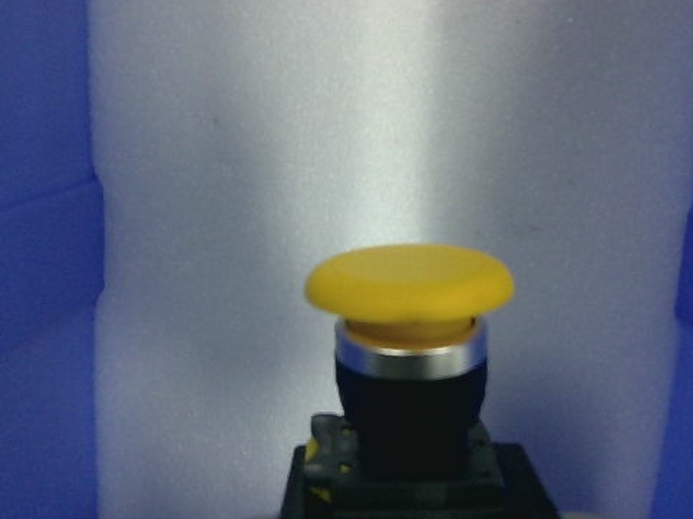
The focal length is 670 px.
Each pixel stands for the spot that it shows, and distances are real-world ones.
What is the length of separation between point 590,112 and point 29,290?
155 mm

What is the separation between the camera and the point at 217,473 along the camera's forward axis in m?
0.210

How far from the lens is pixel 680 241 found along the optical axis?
19.7cm

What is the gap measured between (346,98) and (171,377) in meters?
0.098

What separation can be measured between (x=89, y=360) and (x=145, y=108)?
7.5 centimetres

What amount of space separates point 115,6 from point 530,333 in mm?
151

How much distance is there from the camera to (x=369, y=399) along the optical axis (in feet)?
0.417

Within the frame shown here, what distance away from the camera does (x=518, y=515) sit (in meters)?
0.125

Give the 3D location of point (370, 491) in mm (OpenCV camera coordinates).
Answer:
(4, 42, 123)

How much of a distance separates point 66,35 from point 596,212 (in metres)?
0.153

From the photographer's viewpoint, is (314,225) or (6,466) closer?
(6,466)

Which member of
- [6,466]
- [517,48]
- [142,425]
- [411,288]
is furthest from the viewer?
[142,425]

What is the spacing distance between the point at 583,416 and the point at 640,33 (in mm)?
115

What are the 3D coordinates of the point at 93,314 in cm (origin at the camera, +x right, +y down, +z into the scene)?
(-7.4, 1.6, 19.8)

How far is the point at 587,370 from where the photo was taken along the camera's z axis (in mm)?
205

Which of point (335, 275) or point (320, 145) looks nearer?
point (335, 275)

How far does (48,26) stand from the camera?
160mm

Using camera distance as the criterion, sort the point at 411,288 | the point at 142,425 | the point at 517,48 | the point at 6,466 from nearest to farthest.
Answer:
the point at 411,288, the point at 6,466, the point at 517,48, the point at 142,425

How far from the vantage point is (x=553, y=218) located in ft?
0.640

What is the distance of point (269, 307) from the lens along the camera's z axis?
0.654 ft

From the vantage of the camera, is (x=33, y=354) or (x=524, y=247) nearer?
(x=33, y=354)

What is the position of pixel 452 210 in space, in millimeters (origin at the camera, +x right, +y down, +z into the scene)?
(31, -14, 194)

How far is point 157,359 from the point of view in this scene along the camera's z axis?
20.2 cm
